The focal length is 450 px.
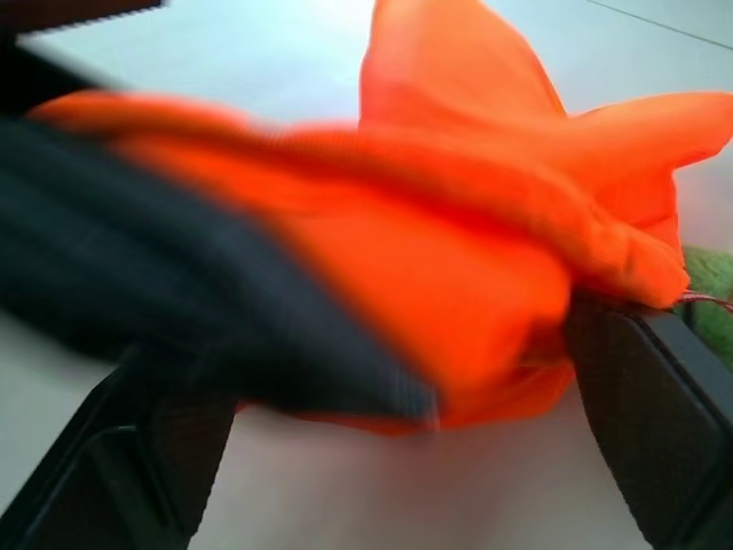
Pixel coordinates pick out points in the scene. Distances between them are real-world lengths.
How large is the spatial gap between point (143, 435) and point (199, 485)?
0.02 metres

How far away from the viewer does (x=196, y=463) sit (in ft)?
0.23

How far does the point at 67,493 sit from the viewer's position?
0.174 feet

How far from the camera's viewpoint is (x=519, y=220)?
7.1cm

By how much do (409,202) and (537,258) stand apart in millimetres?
23

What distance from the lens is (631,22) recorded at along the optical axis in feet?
0.85

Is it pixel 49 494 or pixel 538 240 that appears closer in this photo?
pixel 49 494

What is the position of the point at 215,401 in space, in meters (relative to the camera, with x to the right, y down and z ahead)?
(-0.024, 0.021, 0.075)

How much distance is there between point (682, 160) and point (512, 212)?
7.5 centimetres

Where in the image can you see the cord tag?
[701,297]

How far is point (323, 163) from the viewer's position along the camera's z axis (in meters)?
0.07

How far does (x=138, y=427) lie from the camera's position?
0.193 ft

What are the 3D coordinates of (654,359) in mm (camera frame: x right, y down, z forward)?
(42, 12, 64)

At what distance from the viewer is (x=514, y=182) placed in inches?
2.78

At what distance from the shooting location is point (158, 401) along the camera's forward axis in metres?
0.06
